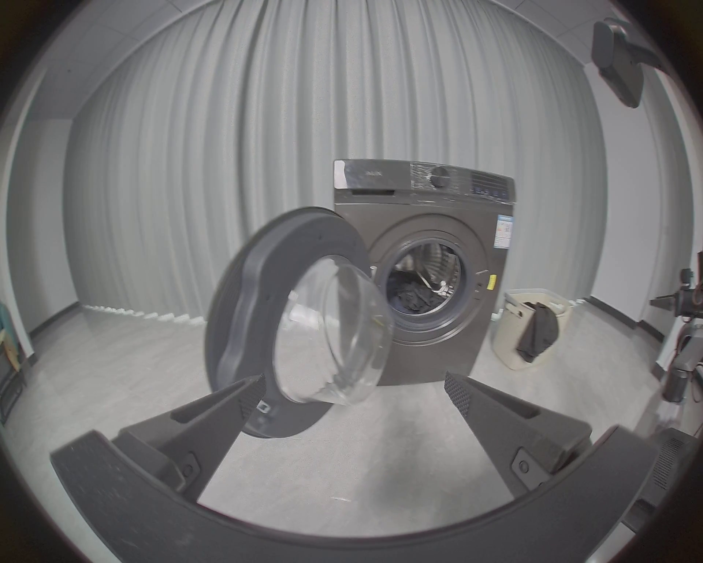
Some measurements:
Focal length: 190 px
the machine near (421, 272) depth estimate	33.1 in
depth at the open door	9.8 in
